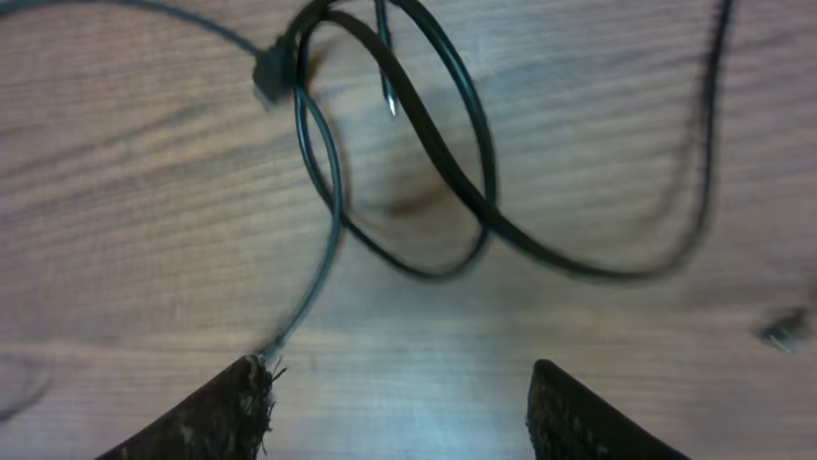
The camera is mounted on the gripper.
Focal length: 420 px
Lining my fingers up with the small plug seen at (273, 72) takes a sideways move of 6.3 cm left.
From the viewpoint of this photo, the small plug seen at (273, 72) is 19.6 cm away.
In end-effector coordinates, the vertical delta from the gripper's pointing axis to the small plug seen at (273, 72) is 5.7 cm up.
